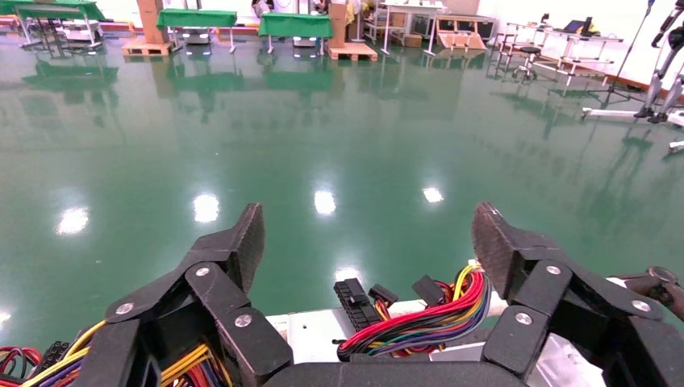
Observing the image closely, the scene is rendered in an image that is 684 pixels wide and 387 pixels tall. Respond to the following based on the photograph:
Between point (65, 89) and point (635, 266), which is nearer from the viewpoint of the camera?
point (635, 266)

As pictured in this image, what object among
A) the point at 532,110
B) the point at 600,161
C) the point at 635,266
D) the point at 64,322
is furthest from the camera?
the point at 532,110

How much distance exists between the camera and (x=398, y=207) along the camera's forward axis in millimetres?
2189

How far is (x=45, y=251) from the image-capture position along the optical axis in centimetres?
156.3

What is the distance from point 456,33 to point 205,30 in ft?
15.75

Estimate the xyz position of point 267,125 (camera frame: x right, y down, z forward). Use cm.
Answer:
(-69.2, -63.6, 312.7)

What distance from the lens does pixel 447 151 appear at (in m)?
3.04

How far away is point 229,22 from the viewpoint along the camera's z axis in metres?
5.29

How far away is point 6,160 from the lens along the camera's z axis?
2184mm

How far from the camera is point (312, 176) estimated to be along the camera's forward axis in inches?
95.02

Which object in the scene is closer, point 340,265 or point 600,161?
point 340,265

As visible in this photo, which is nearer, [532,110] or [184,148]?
[184,148]

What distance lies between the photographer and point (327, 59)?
234.58 inches

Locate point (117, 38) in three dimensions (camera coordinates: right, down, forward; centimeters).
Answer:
(-374.2, -260.7, 571.7)

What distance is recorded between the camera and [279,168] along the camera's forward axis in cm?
245.7

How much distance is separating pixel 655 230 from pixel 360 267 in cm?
202.6

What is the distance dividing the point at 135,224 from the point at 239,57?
4.37m

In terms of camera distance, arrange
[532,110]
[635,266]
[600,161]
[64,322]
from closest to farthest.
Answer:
[64,322]
[635,266]
[600,161]
[532,110]

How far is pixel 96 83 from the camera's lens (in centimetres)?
366.5

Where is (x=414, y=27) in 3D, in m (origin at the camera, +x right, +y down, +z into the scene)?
(1.391, -3.429, 7.059)

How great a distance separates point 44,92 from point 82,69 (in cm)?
90.9

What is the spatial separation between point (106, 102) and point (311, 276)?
113.31 inches

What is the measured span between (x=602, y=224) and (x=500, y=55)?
5.79 meters
